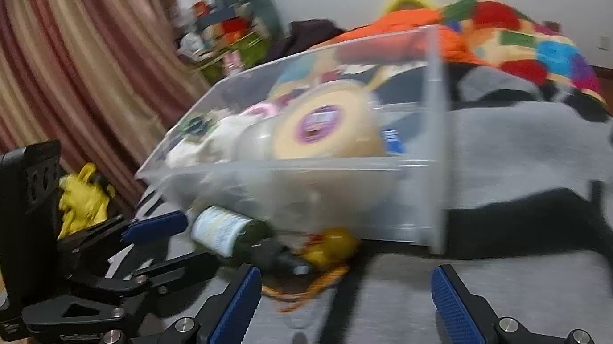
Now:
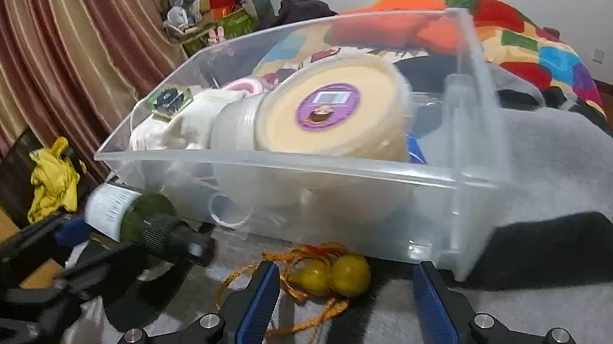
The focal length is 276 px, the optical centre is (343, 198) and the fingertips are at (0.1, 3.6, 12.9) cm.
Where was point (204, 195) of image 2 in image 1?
[233, 201]
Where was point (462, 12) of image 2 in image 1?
[431, 29]
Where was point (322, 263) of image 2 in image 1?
[325, 245]
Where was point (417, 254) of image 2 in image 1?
[403, 235]
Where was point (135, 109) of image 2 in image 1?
[167, 135]
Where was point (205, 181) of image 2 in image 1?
[234, 189]
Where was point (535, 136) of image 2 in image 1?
[507, 129]
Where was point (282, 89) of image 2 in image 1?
[287, 113]
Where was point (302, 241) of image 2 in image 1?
[313, 232]
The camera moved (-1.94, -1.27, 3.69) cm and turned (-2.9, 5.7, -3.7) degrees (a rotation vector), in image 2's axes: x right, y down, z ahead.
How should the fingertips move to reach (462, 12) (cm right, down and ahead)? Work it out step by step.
Match in image 1: (431, 29)
Lens distortion: too large to triangulate
Depth by eye ≈ 14.0 cm
Right of the camera ≈ 7.9 cm
Down from the camera ≈ -12.4 cm
Offset = (right, down, depth) − fingertips = (7.9, -12.4, 14.0) − (0.1, 3.6, 12.9) = (7.8, -16.0, 1.1) cm
Between the fingers? no
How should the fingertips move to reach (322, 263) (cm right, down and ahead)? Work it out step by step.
Match in image 1: (325, 245)
Lens distortion: small
With the camera's turn undone = (325, 245) rotated by (2.9, -5.7, 3.7) degrees = (295, 229)
Parallax in y = 229 − 263 = -34 px
Pixels from centre = 229 − 198 = 31 px
Depth = (focal length × move down − pixels from centre × move ahead) ÷ parallax = (276 × (-1.27) − 31 × 3.69) ÷ (-34) = (-350.52 − 114.39) ÷ (-34) = -464.91 ÷ (-34) = 13.7 cm
Right of the camera = (x − centre x) × depth ÷ focal length = (322 − 343) × 13.7 ÷ 276 = -1.0 cm
Down from the camera = (y − centre y) × depth ÷ focal length = (263 − 198) × 13.7 ÷ 276 = 3.2 cm
Offset = (right, down, depth) − fingertips = (-1.0, 3.2, 13.7) − (0.1, 3.6, 12.9) = (-1.1, -0.4, 0.8) cm
Between the fingers? maybe
